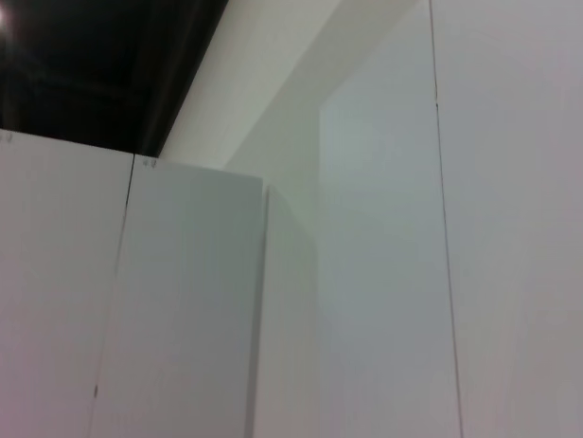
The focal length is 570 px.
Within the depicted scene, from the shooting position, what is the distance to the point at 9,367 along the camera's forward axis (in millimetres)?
1379

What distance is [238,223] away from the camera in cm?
165.5

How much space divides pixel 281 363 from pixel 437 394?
655mm

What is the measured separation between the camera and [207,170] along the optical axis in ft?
5.53

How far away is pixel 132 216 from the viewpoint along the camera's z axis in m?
1.58

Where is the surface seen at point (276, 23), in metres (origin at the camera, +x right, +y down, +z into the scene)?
(-0.047, -0.635, 1.869)

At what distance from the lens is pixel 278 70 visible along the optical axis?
1787 millimetres

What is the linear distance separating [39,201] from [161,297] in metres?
0.41

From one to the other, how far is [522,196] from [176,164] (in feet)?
3.85

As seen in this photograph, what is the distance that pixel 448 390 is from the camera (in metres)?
0.74

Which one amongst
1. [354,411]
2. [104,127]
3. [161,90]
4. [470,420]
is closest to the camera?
[470,420]

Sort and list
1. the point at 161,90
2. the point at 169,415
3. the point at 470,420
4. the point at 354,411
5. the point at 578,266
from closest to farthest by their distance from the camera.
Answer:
the point at 578,266
the point at 470,420
the point at 354,411
the point at 169,415
the point at 161,90

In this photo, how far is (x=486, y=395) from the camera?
2.217 feet

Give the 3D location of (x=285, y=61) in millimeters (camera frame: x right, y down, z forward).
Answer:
(-18, -477, 1737)

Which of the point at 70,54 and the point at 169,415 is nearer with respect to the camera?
the point at 169,415

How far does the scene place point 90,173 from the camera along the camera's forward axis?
159.1 centimetres

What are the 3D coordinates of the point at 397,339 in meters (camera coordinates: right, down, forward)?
(0.159, 0.182, 0.863)

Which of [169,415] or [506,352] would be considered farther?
[169,415]

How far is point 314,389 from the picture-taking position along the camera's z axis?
46.26 inches

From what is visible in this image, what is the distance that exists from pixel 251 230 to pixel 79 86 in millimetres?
3207

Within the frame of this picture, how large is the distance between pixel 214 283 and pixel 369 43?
76.2cm

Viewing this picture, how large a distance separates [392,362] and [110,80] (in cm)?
396.5

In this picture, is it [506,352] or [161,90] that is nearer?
[506,352]
